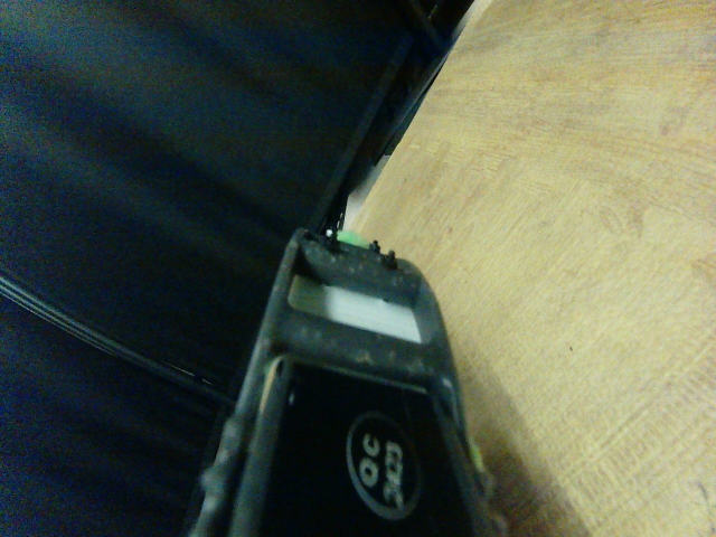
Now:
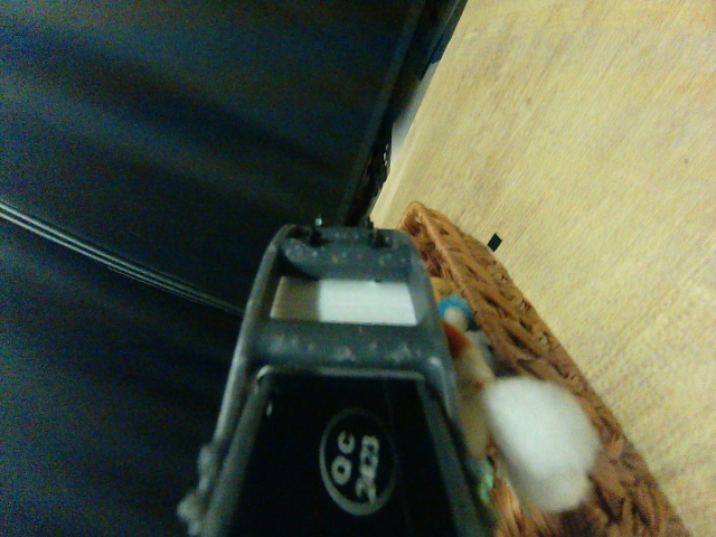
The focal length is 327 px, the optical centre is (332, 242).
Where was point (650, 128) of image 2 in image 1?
[542, 300]
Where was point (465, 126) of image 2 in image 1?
[400, 232]
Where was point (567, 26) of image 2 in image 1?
[486, 172]
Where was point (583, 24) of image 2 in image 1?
[499, 176]
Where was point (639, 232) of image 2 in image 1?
[527, 404]
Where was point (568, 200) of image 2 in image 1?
[474, 346]
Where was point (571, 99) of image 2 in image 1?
[483, 244]
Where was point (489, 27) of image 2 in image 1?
[427, 145]
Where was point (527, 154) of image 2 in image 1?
[445, 284]
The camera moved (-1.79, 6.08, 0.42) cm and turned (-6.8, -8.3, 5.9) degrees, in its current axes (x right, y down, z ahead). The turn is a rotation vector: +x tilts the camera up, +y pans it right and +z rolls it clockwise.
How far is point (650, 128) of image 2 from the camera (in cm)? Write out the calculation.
Match in image 1: (542, 300)
Lens distortion: too large to triangulate
Depth by eye ≈ 17.4 cm
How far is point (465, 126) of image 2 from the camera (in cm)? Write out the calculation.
Match in image 1: (400, 232)
Lens distortion: small
With the camera's turn undone = (400, 232) rotated by (6.8, 8.3, -5.9) degrees = (449, 182)
Disparity in y = 182 - 126 = 56 px
Pixels from centre = 182 - 242 = -60 px
Depth = (focal length * move down - pixels from centre * move ahead) / disparity = (327 * 6.08 - (-60) * 0.42) / 56 = (1988.16 - (-25.2)) / 56 = 2013.36 / 56 = 36.0 cm
